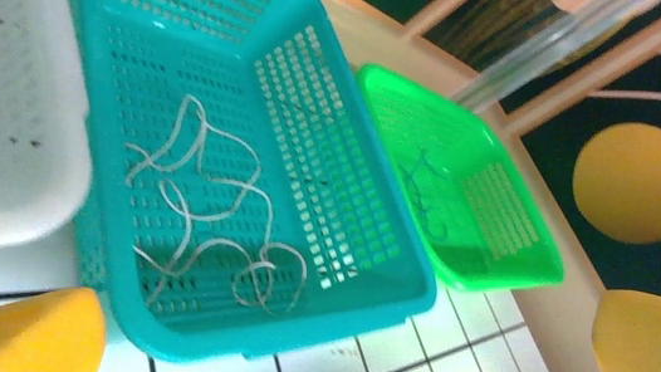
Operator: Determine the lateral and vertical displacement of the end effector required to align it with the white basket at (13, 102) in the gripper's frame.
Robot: 16.1 centimeters left, 2.0 centimeters down
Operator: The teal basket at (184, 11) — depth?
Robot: approximately 47.3 centimeters
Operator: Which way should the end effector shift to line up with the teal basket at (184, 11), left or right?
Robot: left
